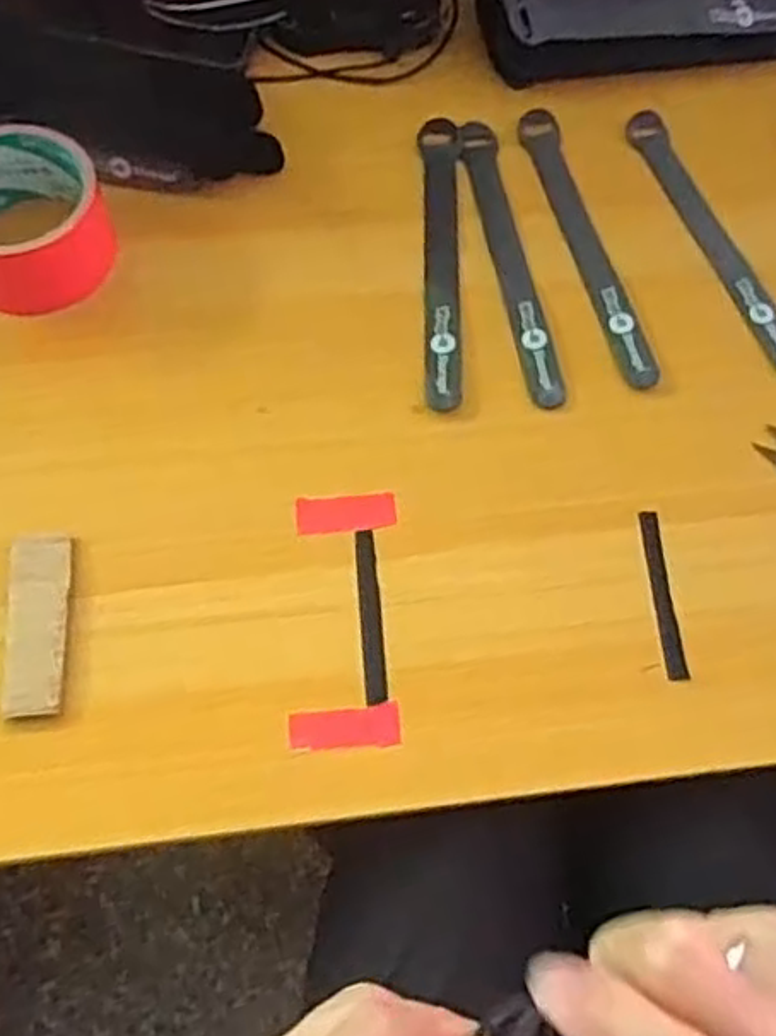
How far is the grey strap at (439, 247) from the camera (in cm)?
53.1
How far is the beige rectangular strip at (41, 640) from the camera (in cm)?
43.2
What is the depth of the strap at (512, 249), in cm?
53.5
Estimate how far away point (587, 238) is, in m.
0.543
